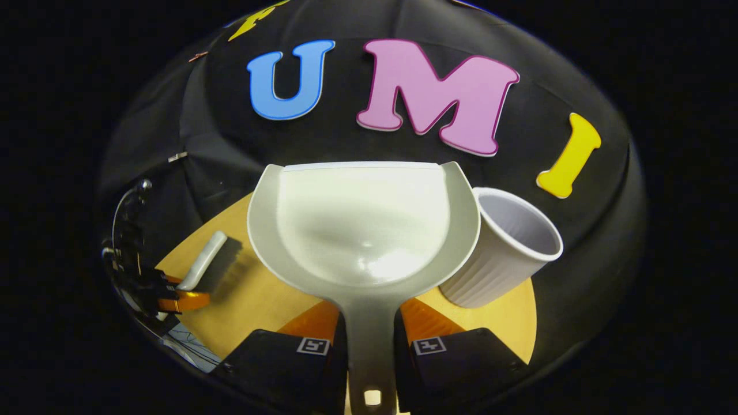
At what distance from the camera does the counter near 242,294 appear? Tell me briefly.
The camera is 0.283 m from the counter near 242,294.
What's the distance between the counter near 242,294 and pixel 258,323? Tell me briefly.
0.086 m or so.
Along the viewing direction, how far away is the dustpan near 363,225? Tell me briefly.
Roughly 0.161 m.
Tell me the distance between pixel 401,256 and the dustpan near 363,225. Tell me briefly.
About 0.045 m, straight-line.
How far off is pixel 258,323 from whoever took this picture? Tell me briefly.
Somewhere near 0.237 m.
